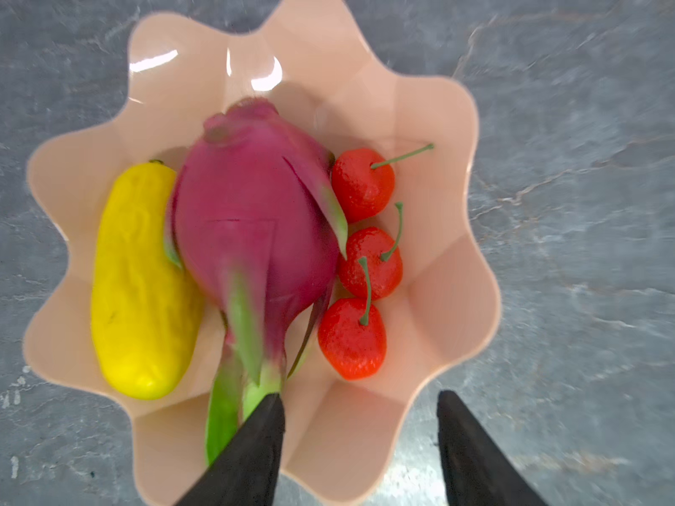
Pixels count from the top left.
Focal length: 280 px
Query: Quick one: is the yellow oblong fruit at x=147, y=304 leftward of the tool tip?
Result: yes
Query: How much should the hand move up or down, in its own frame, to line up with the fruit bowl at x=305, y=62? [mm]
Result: The gripper should go 106 mm up.
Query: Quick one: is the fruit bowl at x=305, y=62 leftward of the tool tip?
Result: yes
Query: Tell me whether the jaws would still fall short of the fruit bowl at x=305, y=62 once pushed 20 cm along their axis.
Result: no
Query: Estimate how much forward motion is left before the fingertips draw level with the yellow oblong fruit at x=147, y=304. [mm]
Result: 56 mm or so.
